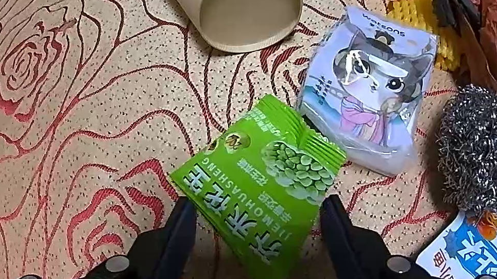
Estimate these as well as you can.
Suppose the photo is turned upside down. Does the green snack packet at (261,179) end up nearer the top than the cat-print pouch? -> Yes
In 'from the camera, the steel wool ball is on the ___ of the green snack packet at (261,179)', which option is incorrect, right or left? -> Left
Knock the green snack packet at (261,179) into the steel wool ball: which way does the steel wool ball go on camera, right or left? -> Right
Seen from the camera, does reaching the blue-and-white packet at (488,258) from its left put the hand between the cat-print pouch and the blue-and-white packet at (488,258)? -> Yes
